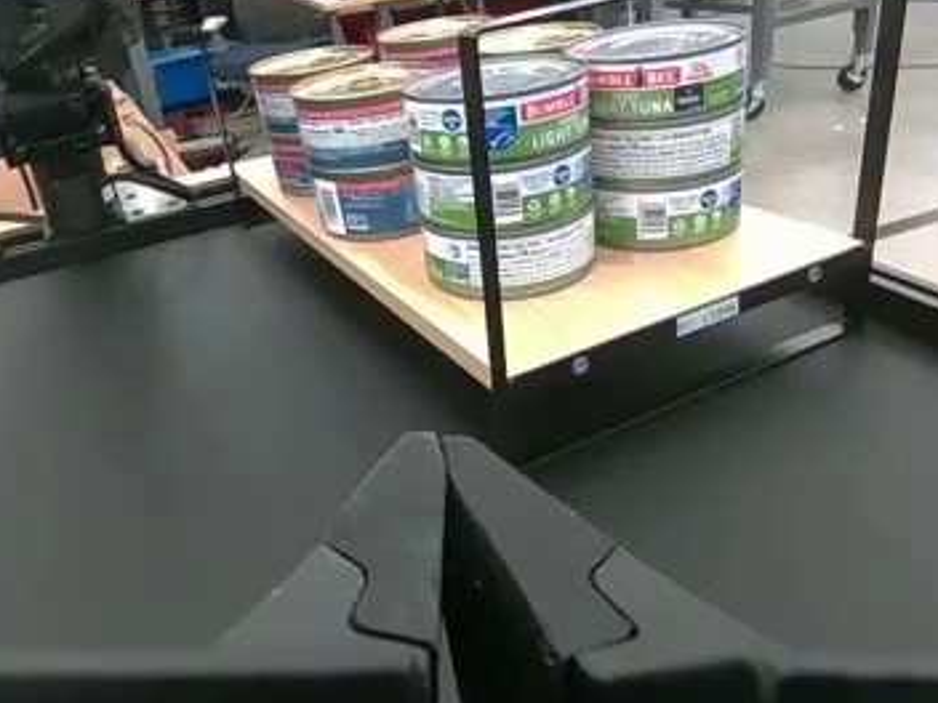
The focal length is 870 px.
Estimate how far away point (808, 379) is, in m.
0.386
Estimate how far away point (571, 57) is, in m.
0.399
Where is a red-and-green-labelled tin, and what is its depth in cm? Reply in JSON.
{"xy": [667, 65], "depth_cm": 38.2}
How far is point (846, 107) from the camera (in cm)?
335.0
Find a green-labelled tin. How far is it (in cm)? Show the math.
Position in the image: (686, 217)
Endpoints: (598, 223), (738, 204)
Span in pixels = √((738 - 598)² + (223 - 204)²) = 141 px
Actual span ≈ 6.8 cm
Depth = focal length · actual span / span in pixels = 870 · 6.8 / 141 = 42.0 cm
